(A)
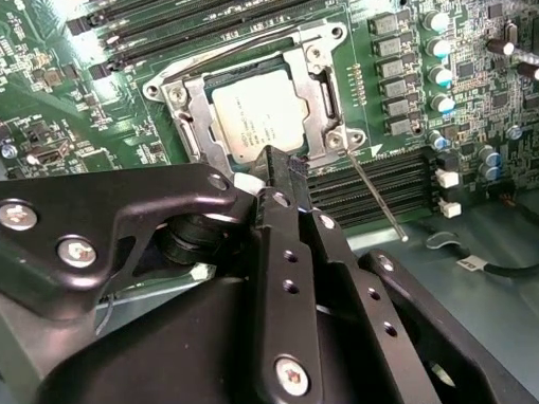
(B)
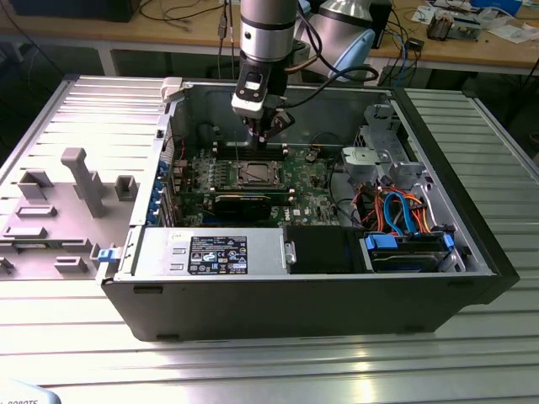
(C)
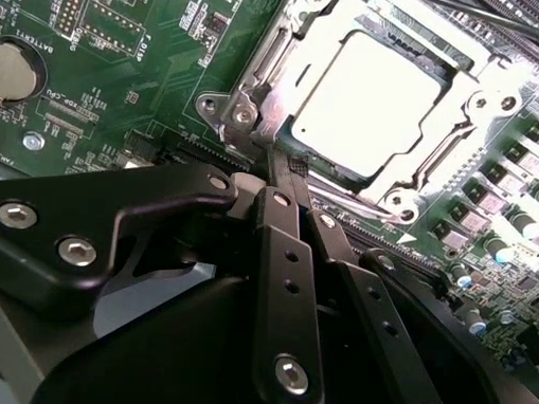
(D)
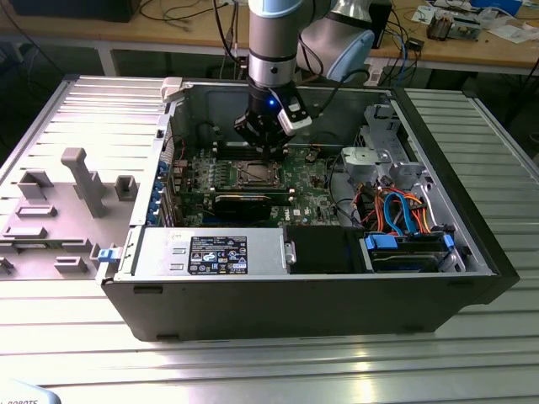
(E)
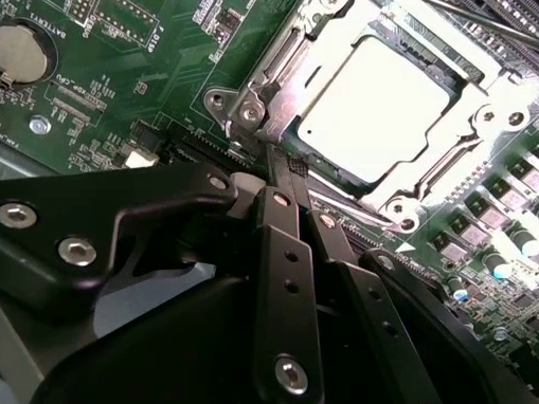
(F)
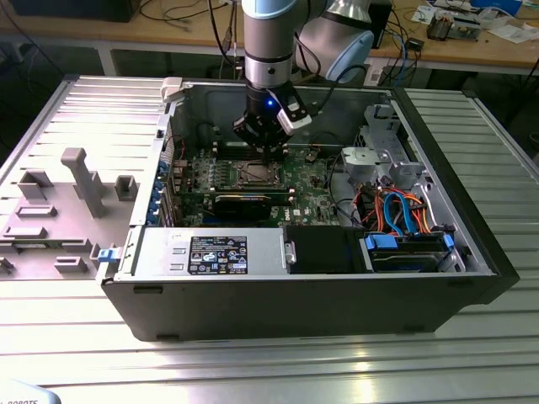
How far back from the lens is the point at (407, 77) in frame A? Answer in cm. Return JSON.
{"estimate_cm": 21.0}

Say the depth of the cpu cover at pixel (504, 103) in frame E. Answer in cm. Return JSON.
{"estimate_cm": 15.2}

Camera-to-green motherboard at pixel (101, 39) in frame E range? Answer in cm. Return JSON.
{"estimate_cm": 14.2}

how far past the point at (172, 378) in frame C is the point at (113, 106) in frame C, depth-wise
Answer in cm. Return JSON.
{"estimate_cm": 8.8}

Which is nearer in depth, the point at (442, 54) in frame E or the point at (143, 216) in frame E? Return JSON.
{"estimate": "point at (143, 216) in frame E"}

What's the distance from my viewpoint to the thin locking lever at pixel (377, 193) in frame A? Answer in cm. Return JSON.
{"estimate_cm": 23.9}

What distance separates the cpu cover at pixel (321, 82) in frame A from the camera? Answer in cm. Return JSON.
{"estimate_cm": 20.9}

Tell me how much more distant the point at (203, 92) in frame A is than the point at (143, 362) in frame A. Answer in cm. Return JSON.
{"estimate_cm": 14.0}

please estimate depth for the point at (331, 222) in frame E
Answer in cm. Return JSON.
{"estimate_cm": 12.8}

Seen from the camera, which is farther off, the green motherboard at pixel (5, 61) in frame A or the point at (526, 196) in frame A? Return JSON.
{"estimate": "point at (526, 196) in frame A"}

